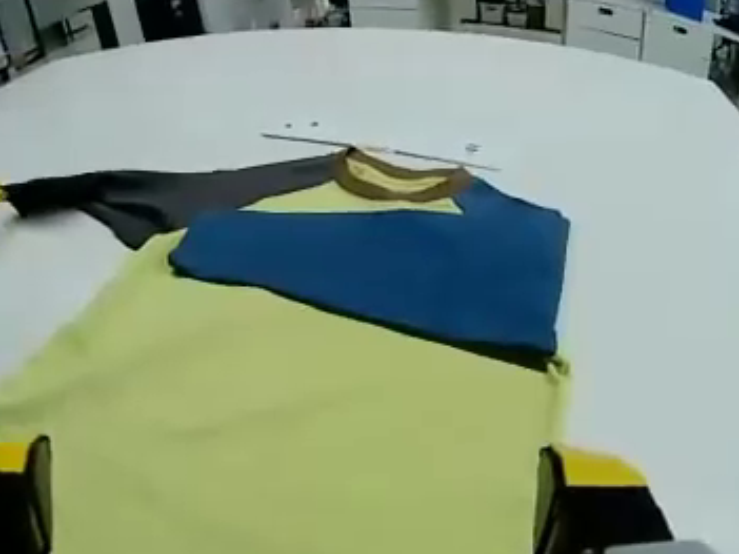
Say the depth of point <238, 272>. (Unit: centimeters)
32.7 cm from the camera.

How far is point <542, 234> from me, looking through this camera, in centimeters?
Depth: 34.2 cm.

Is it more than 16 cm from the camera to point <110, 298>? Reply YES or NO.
YES.

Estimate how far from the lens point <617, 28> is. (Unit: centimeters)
Roughly 161.5 cm from the viewpoint.

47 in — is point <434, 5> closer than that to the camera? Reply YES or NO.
NO.

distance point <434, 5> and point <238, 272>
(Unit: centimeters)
Roughly 237.9 cm in a straight line.

